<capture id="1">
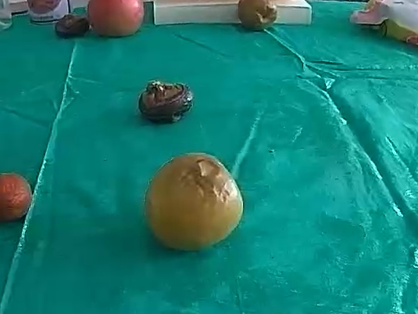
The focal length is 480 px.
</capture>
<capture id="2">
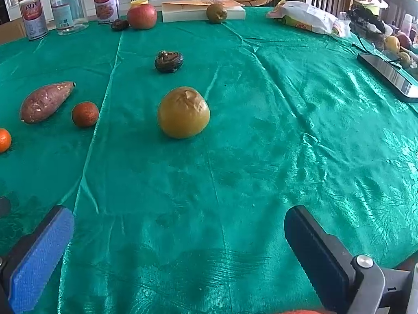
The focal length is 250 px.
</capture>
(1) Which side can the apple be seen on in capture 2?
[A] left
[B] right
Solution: A
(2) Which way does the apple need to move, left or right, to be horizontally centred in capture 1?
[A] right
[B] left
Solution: A
